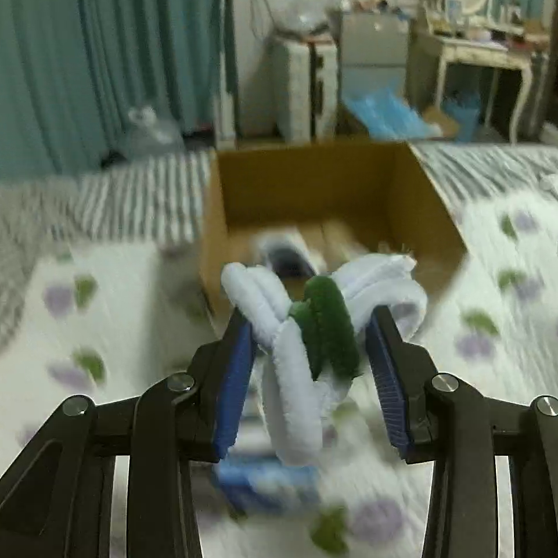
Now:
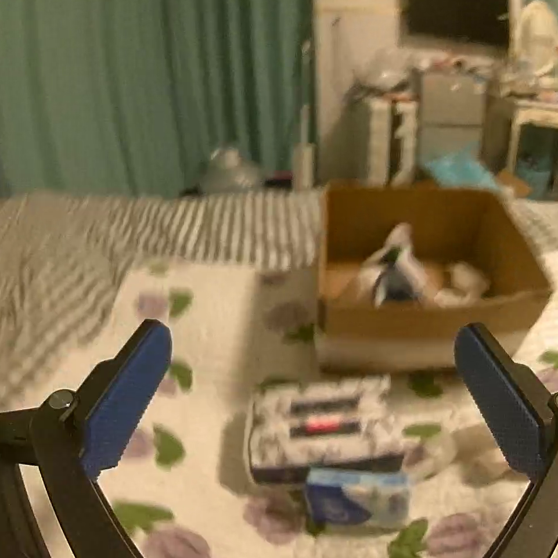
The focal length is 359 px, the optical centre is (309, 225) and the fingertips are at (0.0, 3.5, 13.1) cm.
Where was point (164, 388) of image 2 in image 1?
[80, 383]
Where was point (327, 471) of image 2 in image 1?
[232, 469]
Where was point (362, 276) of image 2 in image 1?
[255, 248]
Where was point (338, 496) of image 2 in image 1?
[248, 492]
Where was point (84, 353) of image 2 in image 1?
[1, 362]
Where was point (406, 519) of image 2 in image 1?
[320, 509]
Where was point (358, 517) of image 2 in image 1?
[273, 510]
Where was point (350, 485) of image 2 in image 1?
[257, 483]
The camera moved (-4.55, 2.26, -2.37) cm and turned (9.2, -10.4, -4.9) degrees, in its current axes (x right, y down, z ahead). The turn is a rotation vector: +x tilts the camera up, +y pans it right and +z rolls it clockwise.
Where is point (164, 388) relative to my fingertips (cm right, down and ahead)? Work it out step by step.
In image 1: (80, 383)
Lens distortion: too large to triangulate
Depth ≈ 30.0 cm
Right of the camera ≈ -14.0 cm
Down from the camera ≈ 15.8 cm
From the fingertips = (right, down, depth) − fingertips = (-14.0, 15.8, 30.0) − (0.0, 3.5, 13.1) = (-14.0, 12.3, 16.9) cm
Is that point where the fingertips would close? no
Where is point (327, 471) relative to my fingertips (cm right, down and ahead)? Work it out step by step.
In image 1: (232, 469)
Lens distortion: large, but it mostly cancels out here
Without the rotation = (232, 469) rotated by (-9.2, 10.4, 4.9) degrees = (268, 549)
Disparity in y = 549 − 471 = 78 px
Pixels from centre = 549 − 225 = 324 px
Depth = (focal length × move down − pixels from centre × move ahead) / disparity = (359 × 2.26 − 324 × (-2.37)) / 78 = (811.34 − (-767.88)) / 78 = 1579.22 / 78 = 20.2 cm
Right of the camera ≈ 1.2 cm
Down from the camera ≈ 16.7 cm
From the fingertips = (right, down, depth) − fingertips = (1.2, 16.7, 20.2) − (0.0, 3.5, 13.1) = (1.2, 13.2, 7.1) cm
Is that point where the fingertips would close? no
